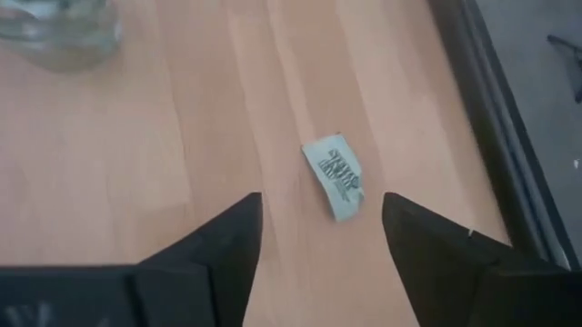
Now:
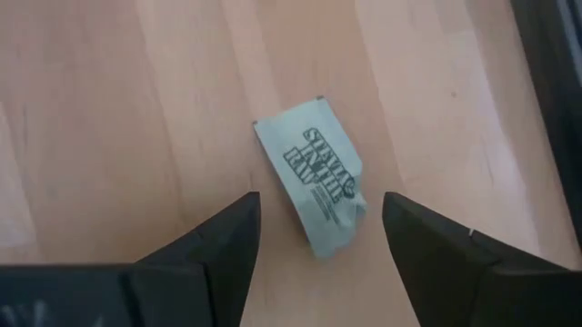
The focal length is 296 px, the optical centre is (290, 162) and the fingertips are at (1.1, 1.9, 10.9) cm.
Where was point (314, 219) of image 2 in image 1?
[336, 198]
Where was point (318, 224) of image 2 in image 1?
[338, 202]
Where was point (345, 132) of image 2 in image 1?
[352, 152]
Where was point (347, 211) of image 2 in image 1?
[354, 195]
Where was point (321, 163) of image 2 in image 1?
[339, 168]
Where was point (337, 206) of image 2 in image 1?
[348, 192]
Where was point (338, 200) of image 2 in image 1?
[349, 188]
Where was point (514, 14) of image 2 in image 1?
[457, 82]
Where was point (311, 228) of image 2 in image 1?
[335, 204]
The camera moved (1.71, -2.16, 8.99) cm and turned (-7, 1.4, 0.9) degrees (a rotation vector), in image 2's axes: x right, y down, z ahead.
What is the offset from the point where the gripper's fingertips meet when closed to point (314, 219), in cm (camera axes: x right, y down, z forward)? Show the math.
Same point in image 1: (336, 198)
Lens distortion: small
With the camera's turn undone = (336, 198) rotated by (7, -1.4, -0.9) degrees = (329, 161)
Parallax in y = 161 − 219 = -58 px
Pixels from centre = 161 − 162 = -1 px
Depth = (focal length × move down − pixels from centre × move ahead) ÷ parallax = (296 × (-2.16) − (-1) × 8.99) ÷ (-58) = (-639.36 − (-8.99)) ÷ (-58) = -630.37 ÷ (-58) = 10.9 cm
Right of the camera = (x − centre x) × depth ÷ focal length = (314 − 290) × 10.9 ÷ 296 = 0.9 cm
Down from the camera = (y − centre y) × depth ÷ focal length = (219 − 162) × 10.9 ÷ 296 = 2.1 cm
From the fingertips = (right, down, depth) − fingertips = (0.9, 2.1, 10.9) − (1.1, 1.9, 10.9) = (-0.2, 0.2, 0.0) cm
Is that point where the fingertips would close? yes
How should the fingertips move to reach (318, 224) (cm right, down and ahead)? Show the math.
Same point in image 1: (338, 202)
Lens distortion: small
With the camera's turn undone = (338, 202) rotated by (7, -1.4, -0.9) degrees = (331, 165)
Parallax in y = 165 − 224 = -59 px
Pixels from centre = 165 − 162 = 3 px
Depth = (focal length × move down − pixels from centre × move ahead) ÷ parallax = (296 × (-2.16) − 3 × 8.99) ÷ (-59) = (-639.36 − 26.97) ÷ (-59) = -666.33 ÷ (-59) = 11.3 cm
Right of the camera = (x − centre x) × depth ÷ focal length = (318 − 290) × 11.3 ÷ 296 = 1.1 cm
Down from the camera = (y − centre y) × depth ÷ focal length = (224 − 162) × 11.3 ÷ 296 = 2.4 cm
From the fingertips = (right, down, depth) − fingertips = (1.1, 2.4, 11.3) − (1.1, 1.9, 10.9) = (0.0, 0.5, 0.4) cm
Is that point where the fingertips would close? yes
